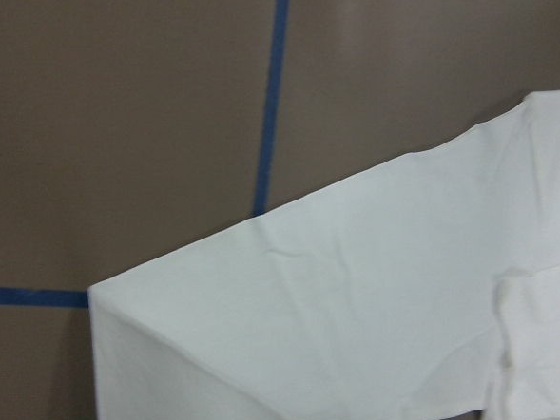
1. More than 70 centimetres between the camera and point (357, 396)?
A) No B) Yes
A)
2. Which one is closer to the lens, point (531, 377) or point (28, 341), in this image?
A) point (28, 341) B) point (531, 377)
A)
3. What distance is point (383, 88) from the camera at?
A) 35.9 centimetres B) 17.4 centimetres
A)
4. Depth to point (185, 277), please.
A) 10.4 centimetres B) 17.4 centimetres C) 48.8 centimetres D) 29.1 centimetres
D)
